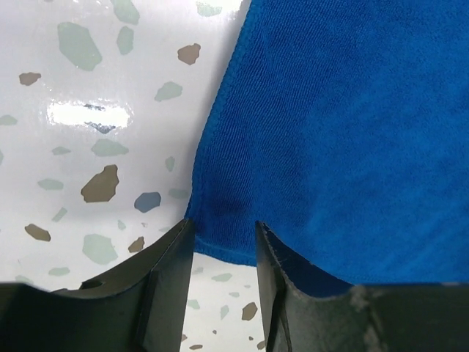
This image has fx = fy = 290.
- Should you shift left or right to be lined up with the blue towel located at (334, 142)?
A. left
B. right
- B. right
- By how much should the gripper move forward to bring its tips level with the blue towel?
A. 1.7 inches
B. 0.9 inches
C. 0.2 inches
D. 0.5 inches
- A. 1.7 inches
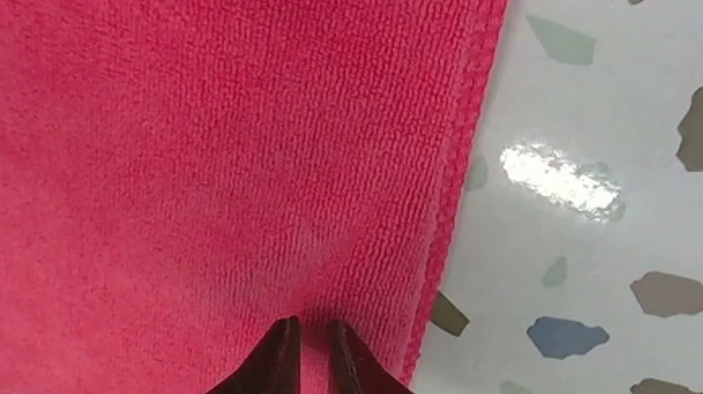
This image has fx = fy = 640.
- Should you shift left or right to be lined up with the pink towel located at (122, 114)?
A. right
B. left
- B. left
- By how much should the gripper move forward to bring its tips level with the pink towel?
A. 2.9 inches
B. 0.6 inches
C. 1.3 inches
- C. 1.3 inches
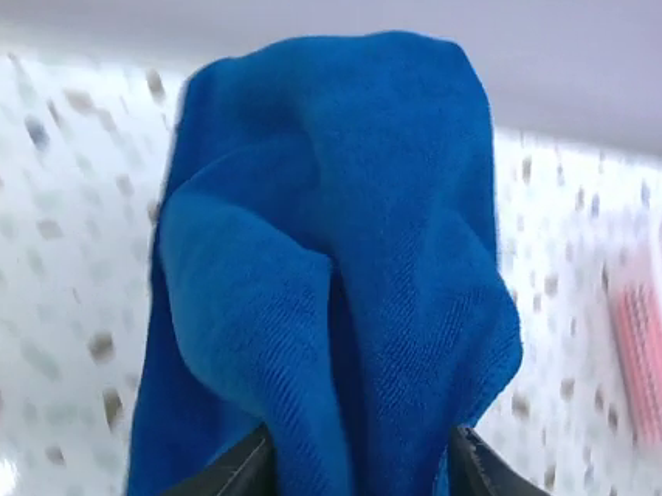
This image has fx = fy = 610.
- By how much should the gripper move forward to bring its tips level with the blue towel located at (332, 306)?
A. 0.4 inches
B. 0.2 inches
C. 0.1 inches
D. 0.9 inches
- D. 0.9 inches
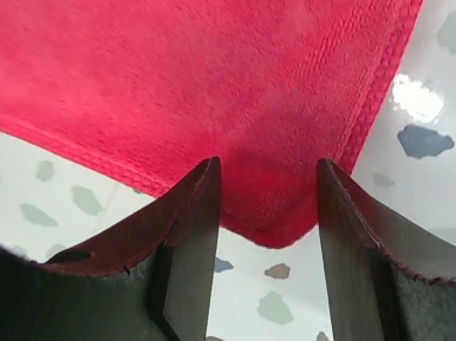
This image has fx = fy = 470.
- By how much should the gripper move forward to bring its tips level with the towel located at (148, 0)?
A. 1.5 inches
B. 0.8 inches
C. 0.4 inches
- A. 1.5 inches
